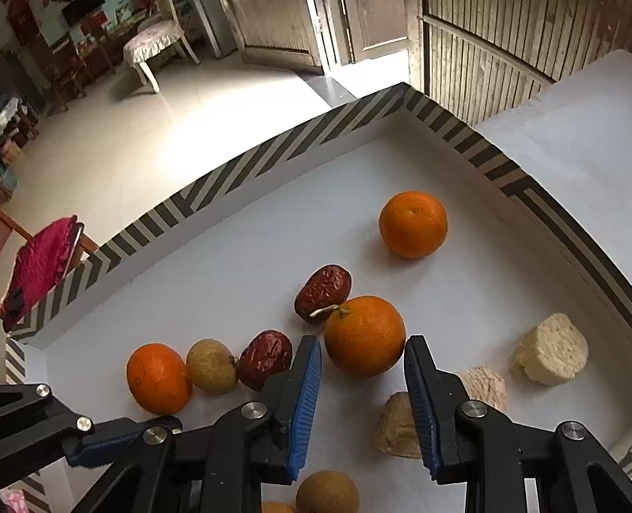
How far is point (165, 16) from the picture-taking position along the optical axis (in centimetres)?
200.0

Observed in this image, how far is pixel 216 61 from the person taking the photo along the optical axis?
85.14 inches

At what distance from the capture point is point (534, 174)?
166 millimetres

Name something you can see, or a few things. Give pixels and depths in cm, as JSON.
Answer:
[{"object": "tabletop", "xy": [625, 182], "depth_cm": 14.5}]

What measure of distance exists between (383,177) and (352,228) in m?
0.038

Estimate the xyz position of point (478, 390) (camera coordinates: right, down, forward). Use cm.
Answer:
(5.8, 4.9, 10.3)

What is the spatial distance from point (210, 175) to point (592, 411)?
222 mm

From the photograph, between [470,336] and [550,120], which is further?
[550,120]

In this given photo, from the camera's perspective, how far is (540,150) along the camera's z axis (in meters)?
0.173

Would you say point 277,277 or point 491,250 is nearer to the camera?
point 491,250

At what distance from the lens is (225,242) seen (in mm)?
188

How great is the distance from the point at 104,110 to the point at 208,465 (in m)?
3.358

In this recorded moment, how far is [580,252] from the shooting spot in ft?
0.362

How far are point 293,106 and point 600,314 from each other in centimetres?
168.1

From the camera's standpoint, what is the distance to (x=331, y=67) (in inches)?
65.78

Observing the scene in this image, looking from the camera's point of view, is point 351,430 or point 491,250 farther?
point 491,250

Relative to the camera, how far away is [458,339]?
0.131 m

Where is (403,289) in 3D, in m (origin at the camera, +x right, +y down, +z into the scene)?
(0.040, 0.015, 0.149)
